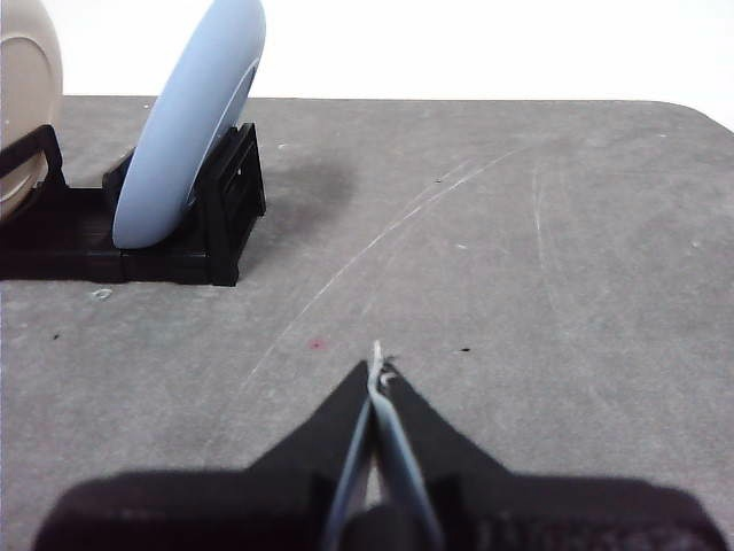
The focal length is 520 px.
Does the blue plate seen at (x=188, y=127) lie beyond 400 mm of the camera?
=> no
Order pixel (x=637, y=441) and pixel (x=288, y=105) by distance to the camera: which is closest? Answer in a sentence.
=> Looking at pixel (x=637, y=441) and pixel (x=288, y=105), the camera sits closer to pixel (x=637, y=441).
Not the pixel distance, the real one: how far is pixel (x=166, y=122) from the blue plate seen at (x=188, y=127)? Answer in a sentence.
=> Measured point to point, pixel (x=166, y=122) and the blue plate seen at (x=188, y=127) are 11 mm apart.
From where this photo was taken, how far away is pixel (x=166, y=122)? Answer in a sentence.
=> Relative to the camera, pixel (x=166, y=122) sits at a depth of 268 mm.
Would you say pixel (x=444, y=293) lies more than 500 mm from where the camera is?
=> no
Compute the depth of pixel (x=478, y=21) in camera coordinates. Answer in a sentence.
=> Judging by eye, pixel (x=478, y=21) is 686 mm from the camera.
